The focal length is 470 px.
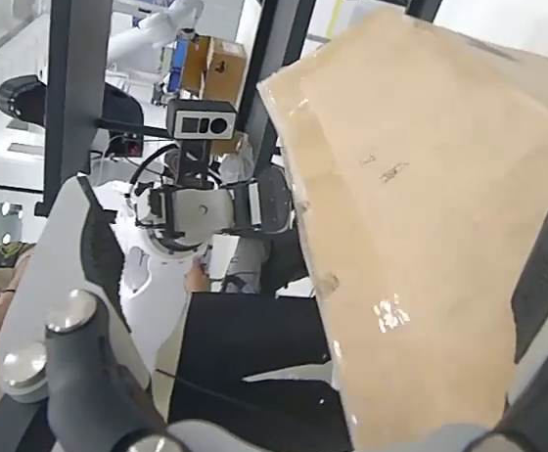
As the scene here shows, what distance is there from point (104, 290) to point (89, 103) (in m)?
0.808

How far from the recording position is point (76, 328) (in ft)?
0.281

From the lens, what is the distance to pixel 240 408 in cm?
84.3

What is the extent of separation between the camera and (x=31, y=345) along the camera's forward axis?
92 millimetres

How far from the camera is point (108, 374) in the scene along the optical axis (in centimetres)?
8.1

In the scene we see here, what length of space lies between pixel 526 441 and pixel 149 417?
0.051m

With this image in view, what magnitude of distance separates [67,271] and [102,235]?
1.3 cm

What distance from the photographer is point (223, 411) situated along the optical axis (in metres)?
0.836

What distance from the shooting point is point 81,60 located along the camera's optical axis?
2.388 feet

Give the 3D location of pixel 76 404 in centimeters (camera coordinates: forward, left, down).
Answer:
(7.7, 2.7, 2.5)

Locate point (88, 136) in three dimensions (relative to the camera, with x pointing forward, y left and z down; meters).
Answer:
(0.865, 0.323, -0.146)

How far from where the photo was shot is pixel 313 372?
911 millimetres

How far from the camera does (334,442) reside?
0.833 meters

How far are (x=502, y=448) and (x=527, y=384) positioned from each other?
0.052 feet

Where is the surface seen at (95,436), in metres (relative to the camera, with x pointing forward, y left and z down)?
(0.074, 0.024, 0.028)

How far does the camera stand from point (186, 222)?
44.3 centimetres
